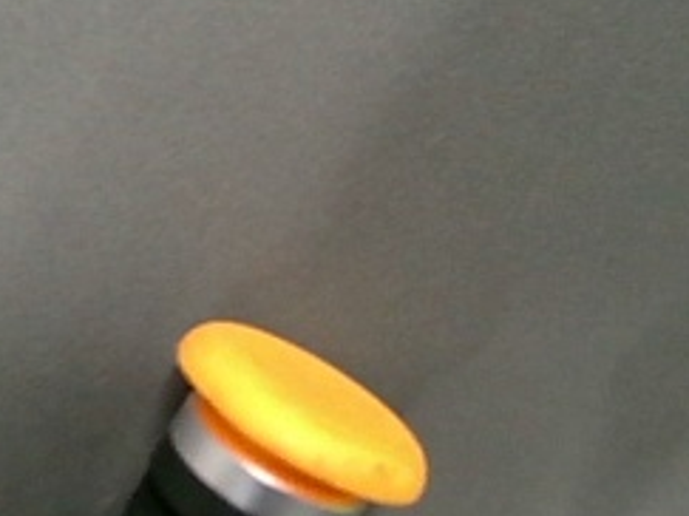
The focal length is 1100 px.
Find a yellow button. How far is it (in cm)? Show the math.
Position in the image: (282, 406)
Edge pixels: (179, 345), (421, 492)
Size in the image = sqrt((421 - 179)^2 + (492 - 345)^2) = 283 px
True size: about 3.8 cm
Depth = focal length * true size / size in the image = 1100 * 3.8 / 283 = 14.8 cm
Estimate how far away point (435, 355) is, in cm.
17.4
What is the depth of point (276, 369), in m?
0.15
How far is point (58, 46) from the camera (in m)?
0.15
